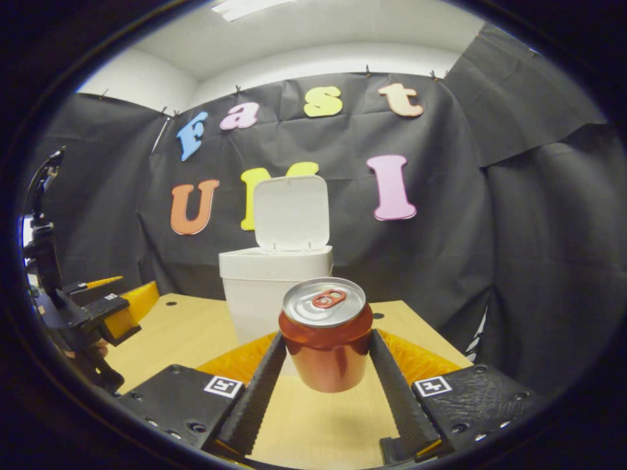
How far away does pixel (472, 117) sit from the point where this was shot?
58.1 cm
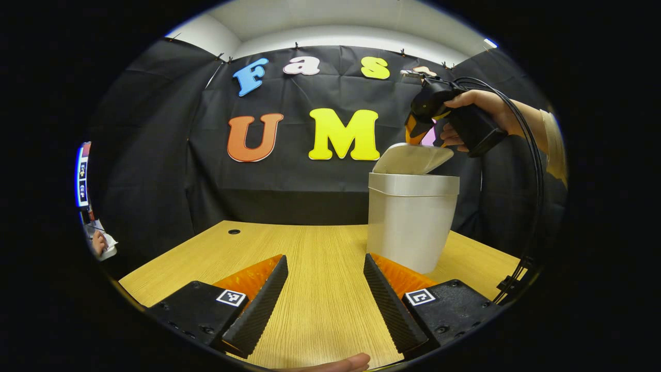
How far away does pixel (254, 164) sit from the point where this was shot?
70.5 cm
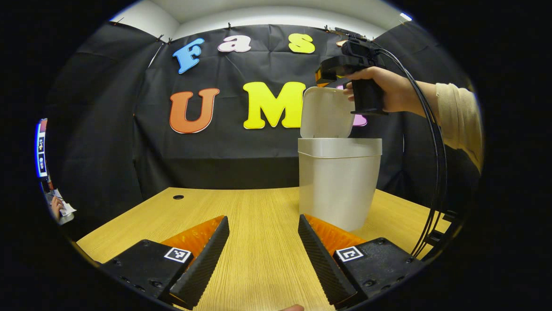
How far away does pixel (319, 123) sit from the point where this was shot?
42.7 cm
